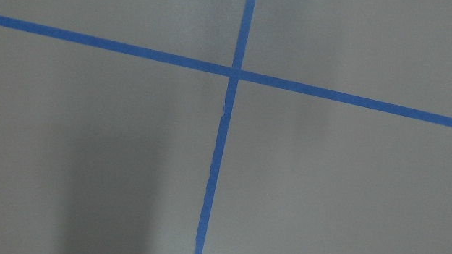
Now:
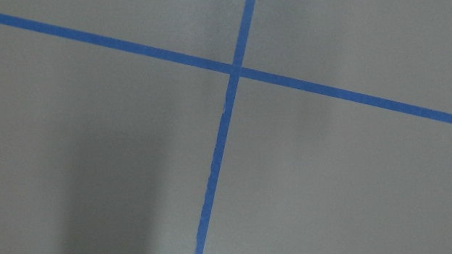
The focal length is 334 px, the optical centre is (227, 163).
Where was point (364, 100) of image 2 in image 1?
[362, 103]
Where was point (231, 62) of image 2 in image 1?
[230, 65]
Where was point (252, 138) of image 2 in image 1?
[251, 141]
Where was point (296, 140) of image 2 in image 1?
[295, 143]
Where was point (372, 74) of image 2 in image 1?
[370, 77]
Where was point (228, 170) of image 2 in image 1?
[227, 172]
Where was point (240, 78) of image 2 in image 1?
[239, 81]
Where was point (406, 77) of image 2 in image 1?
[405, 80]
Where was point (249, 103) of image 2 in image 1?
[249, 105]
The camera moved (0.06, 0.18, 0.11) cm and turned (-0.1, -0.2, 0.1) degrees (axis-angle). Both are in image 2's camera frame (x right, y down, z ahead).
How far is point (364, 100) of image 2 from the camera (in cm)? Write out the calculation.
Match in image 1: (362, 103)
Lens distortion: small
Without the rotation = (362, 103) rotated by (0.1, 0.2, -0.1) degrees = (363, 102)
Parallax in y = 102 − 100 = 2 px, too small to triangulate
Depth by eye ≈ 35.8 cm
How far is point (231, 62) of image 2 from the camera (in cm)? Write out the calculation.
Match in image 1: (230, 65)
Lens distortion: small
Without the rotation = (230, 65) rotated by (0.1, 0.2, -0.1) degrees = (231, 64)
Parallax in y = 64 − 62 = 2 px, too small to triangulate
Depth by eye ≈ 34.8 cm
